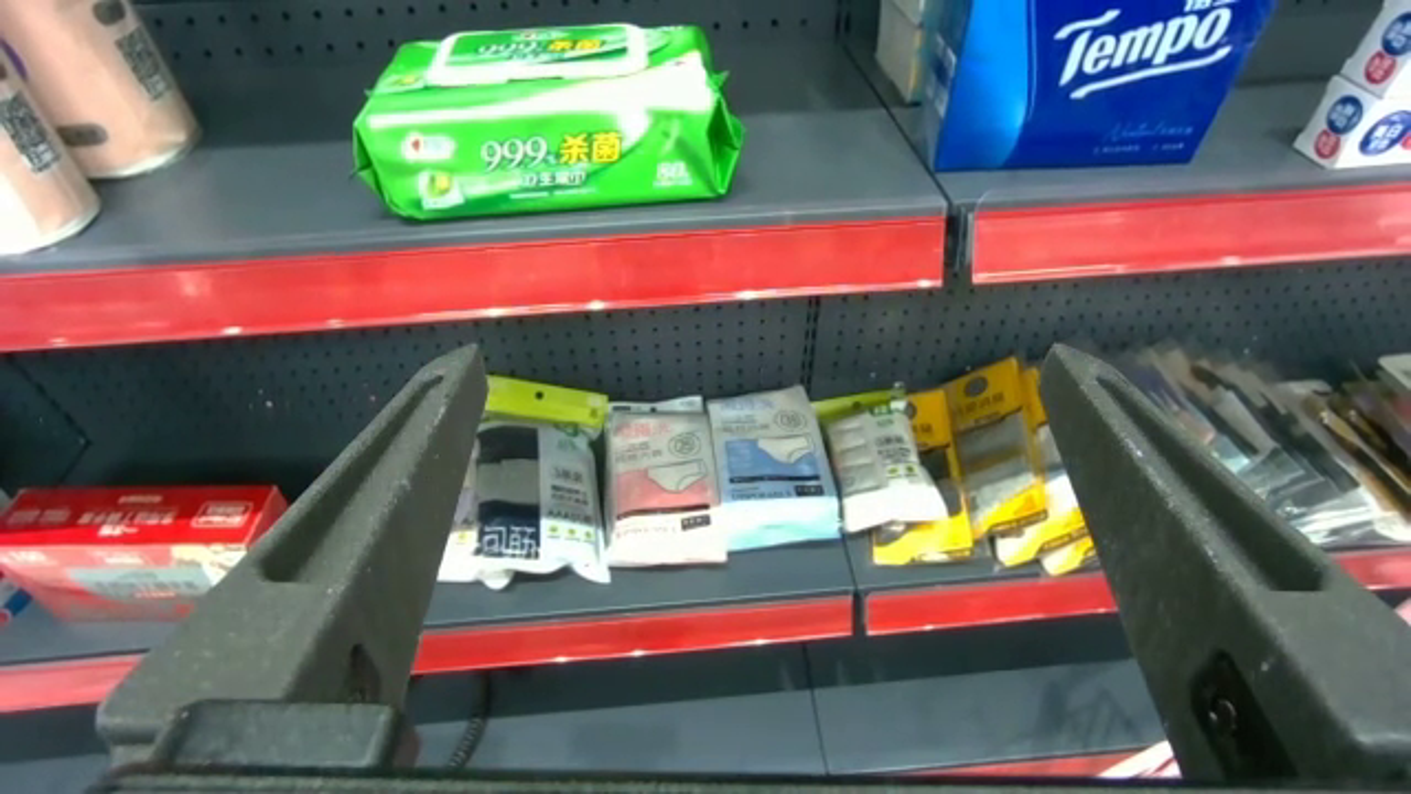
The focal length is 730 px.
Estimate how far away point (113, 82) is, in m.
0.431
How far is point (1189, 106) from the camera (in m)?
0.406
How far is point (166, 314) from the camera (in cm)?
38.8
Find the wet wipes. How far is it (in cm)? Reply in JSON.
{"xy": [554, 113], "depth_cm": 36.5}
